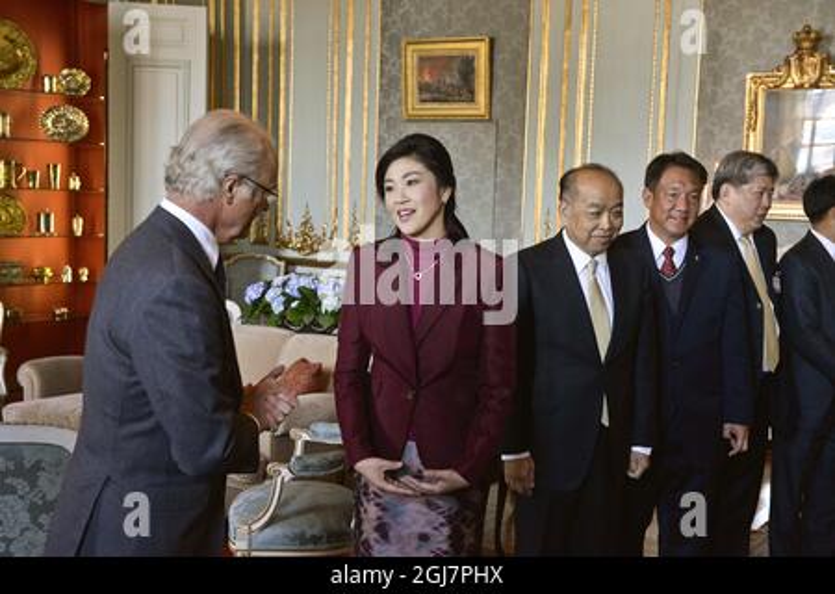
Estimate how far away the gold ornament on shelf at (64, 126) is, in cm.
729.3
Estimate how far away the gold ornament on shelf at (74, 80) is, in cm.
733.6
